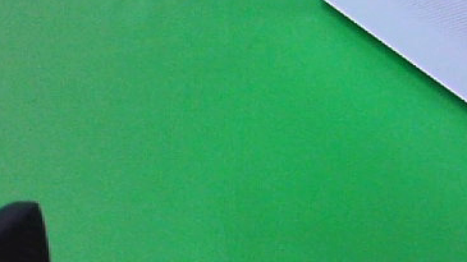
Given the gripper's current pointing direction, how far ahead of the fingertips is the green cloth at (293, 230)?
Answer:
About 0.246 m.
